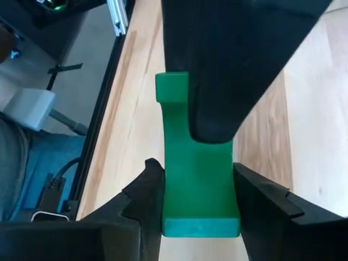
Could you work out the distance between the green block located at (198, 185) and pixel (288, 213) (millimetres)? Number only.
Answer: 36
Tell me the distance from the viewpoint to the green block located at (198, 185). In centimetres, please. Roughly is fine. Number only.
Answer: 9
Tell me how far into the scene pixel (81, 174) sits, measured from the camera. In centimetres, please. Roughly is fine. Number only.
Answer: 30
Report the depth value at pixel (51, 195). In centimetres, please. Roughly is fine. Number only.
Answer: 26
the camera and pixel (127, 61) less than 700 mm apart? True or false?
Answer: true
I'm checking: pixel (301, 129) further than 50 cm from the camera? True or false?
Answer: false
